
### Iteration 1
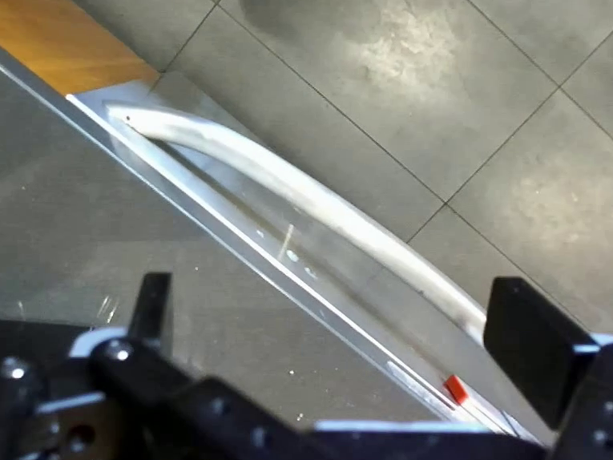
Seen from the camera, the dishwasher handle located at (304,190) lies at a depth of 16.3 in.
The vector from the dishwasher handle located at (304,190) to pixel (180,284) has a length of 4.8 in.
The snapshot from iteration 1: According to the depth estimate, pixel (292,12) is 44.0 in from the camera.
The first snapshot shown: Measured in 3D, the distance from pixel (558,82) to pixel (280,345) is 41.5 in.

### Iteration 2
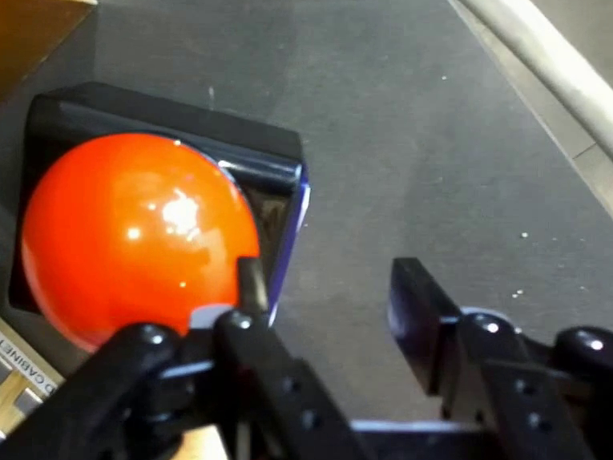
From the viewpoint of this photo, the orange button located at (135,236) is 7.2 in away.
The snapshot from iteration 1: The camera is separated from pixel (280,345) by 13.9 in.
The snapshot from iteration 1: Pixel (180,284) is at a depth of 13.3 in.

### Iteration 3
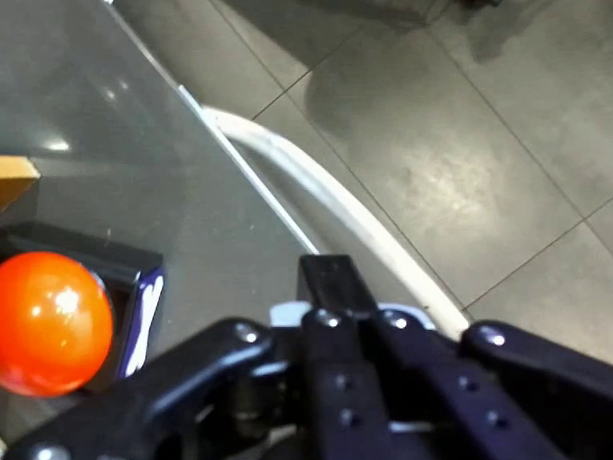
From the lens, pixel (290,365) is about 4.8 in away.
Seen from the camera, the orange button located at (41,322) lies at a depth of 12.5 in.

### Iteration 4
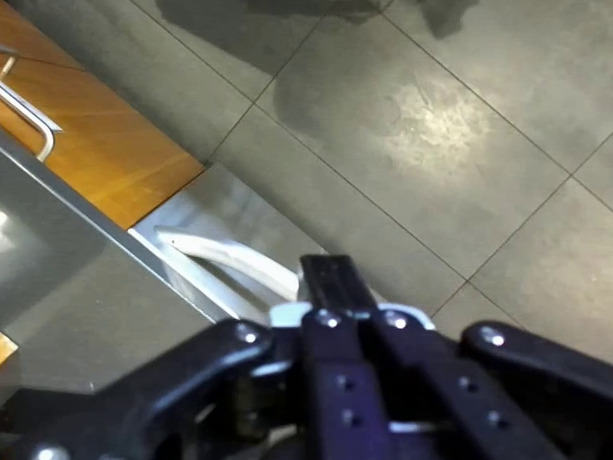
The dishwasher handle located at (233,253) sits 20.5 in from the camera.
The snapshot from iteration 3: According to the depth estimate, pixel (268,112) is 50.0 in from the camera.
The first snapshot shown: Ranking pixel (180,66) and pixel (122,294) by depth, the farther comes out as pixel (180,66).
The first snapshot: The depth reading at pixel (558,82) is 47.8 in.
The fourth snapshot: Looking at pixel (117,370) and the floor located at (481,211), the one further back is the floor located at (481,211).
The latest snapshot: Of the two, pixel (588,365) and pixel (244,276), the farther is pixel (244,276).
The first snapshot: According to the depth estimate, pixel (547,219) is 51.0 in from the camera.
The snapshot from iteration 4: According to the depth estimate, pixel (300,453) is 3.6 in from the camera.
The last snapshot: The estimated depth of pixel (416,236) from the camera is 52.3 in.
